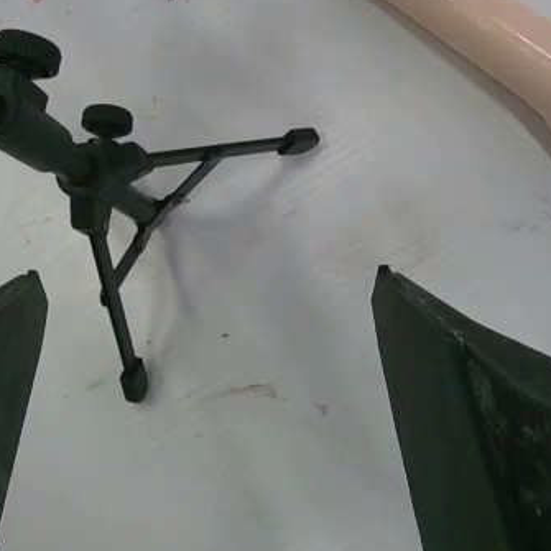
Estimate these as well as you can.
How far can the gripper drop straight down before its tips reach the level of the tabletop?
7.2 in.

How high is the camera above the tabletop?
12.9 in.

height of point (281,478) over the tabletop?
0.0 in.

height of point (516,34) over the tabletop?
1.3 in.

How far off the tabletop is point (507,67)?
1.1 in.

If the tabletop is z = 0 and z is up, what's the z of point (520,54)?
1.3 in.

